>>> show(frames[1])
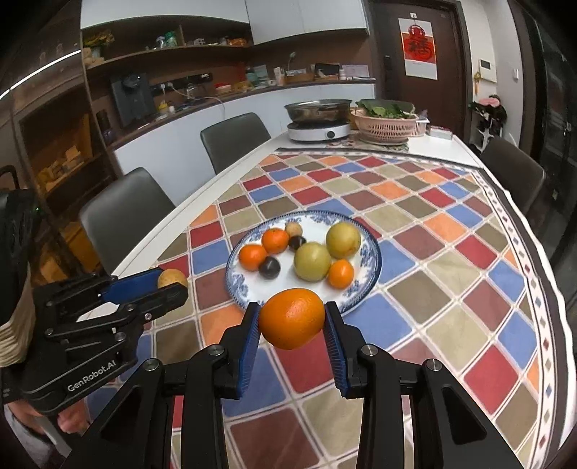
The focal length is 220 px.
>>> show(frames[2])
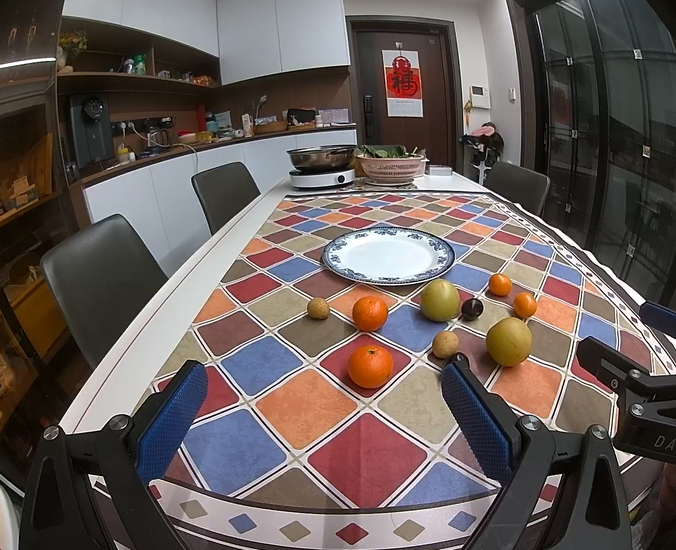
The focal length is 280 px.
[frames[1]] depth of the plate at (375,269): 0.266 meters
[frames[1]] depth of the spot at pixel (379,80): 1.489 meters
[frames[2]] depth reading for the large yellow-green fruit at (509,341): 0.227 meters
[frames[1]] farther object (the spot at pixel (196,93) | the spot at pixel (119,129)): The spot at pixel (196,93)
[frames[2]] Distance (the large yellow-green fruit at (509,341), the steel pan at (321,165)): 0.879 meters
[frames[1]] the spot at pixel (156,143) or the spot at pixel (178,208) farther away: The spot at pixel (156,143)
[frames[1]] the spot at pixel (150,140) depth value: 0.808 meters
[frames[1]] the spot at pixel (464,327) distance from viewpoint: 0.191 meters
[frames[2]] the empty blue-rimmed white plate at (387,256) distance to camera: 0.467 meters
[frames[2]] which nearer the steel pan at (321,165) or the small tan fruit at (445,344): The small tan fruit
